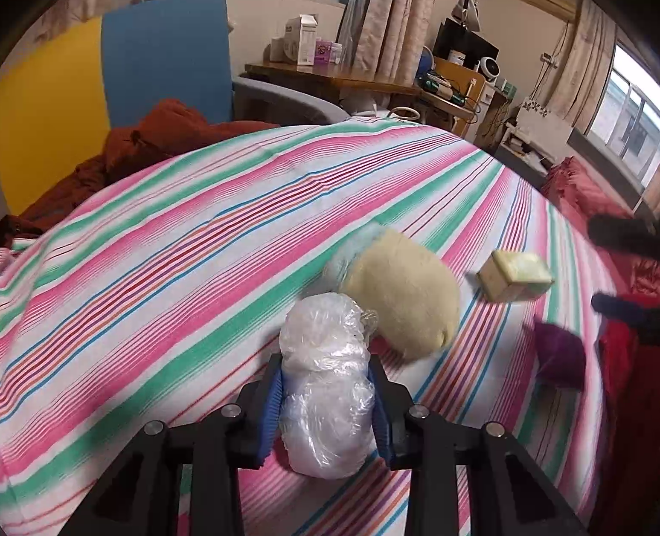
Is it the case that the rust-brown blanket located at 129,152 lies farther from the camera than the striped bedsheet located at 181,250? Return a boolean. True
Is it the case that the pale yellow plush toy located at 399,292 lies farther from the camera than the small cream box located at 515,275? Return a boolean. False
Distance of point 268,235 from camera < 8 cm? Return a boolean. False
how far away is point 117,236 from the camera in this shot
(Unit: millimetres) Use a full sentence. The range from the camera to point 117,236 is 160 mm.
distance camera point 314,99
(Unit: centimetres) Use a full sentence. In this image, the depth of point 314,99 is roughly 50.8 cm.
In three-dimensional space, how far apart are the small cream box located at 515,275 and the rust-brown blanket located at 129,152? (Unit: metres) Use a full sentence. The distance from the small cream box located at 515,275 to the rust-brown blanket located at 129,152 is 0.432 m.
